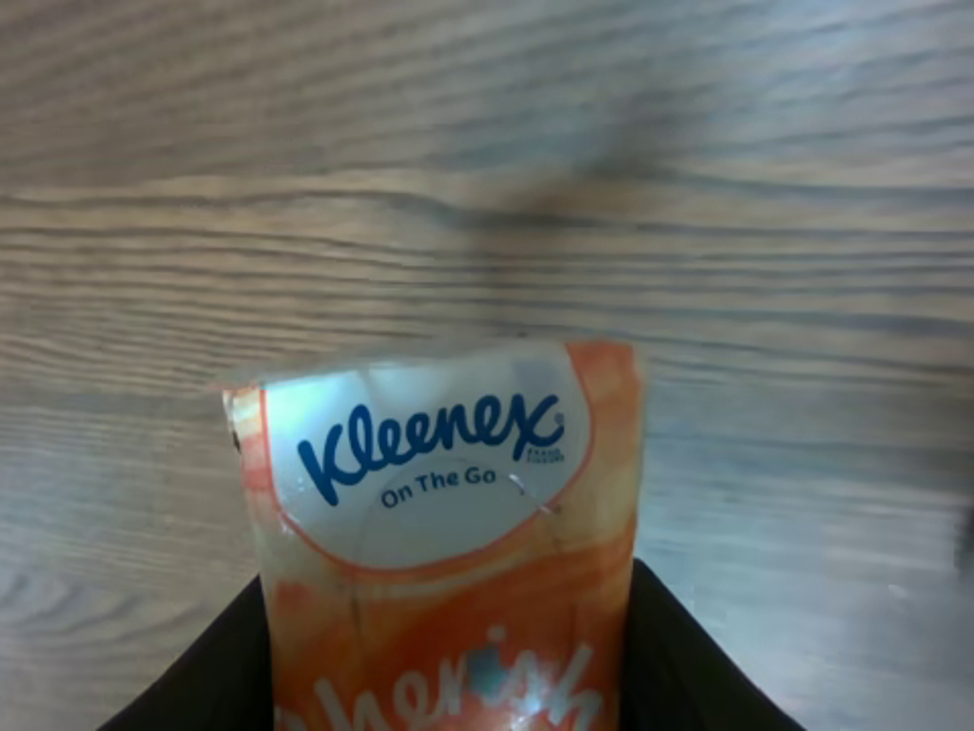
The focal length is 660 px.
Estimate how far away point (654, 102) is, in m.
0.158
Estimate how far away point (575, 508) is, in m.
0.075
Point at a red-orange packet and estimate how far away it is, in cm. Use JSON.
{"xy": [441, 468], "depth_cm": 7.3}
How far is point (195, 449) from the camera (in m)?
0.236
